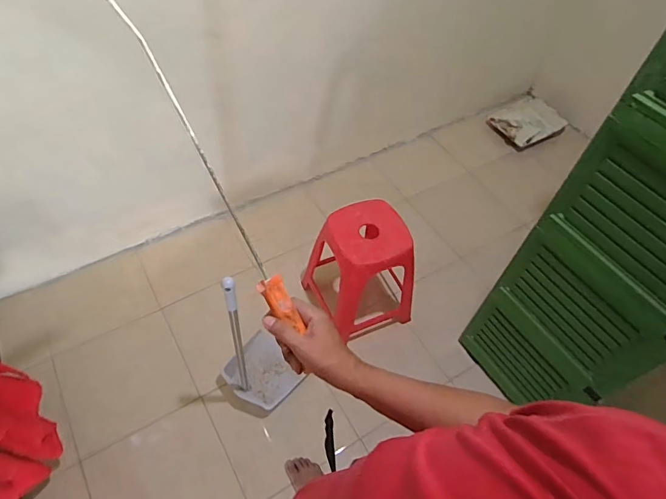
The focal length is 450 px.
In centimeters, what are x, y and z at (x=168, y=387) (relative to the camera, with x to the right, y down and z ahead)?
(-59.1, 49.5, 159.9)

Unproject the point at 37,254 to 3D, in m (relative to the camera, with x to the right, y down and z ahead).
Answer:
(-1.112, 0.017, 1.683)

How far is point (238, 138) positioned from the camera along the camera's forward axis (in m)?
1.894

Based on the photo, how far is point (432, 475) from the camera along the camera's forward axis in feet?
1.004

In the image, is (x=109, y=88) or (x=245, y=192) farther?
(x=245, y=192)

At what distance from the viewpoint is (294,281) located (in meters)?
1.862

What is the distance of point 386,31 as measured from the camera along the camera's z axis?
73.08 inches

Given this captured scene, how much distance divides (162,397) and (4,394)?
0.595 meters

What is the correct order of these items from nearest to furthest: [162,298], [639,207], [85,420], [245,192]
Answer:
1. [639,207]
2. [85,420]
3. [162,298]
4. [245,192]

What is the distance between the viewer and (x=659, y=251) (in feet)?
3.039

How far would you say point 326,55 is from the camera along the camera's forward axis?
1.815 meters

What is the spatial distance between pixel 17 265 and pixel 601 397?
2006 millimetres

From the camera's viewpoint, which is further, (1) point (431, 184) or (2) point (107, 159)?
(1) point (431, 184)

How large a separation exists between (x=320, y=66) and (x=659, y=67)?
1294 mm

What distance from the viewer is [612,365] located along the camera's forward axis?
117.8 cm

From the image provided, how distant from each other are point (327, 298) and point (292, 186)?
60.9cm

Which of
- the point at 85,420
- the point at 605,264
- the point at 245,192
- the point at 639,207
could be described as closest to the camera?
the point at 639,207

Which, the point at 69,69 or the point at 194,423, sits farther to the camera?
the point at 194,423

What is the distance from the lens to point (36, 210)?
158.2 cm

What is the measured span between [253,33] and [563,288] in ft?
4.330

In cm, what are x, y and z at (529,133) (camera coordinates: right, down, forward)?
(102.1, -60.4, 232.0)

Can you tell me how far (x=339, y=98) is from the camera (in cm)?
197.0

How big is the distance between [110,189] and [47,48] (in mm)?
523
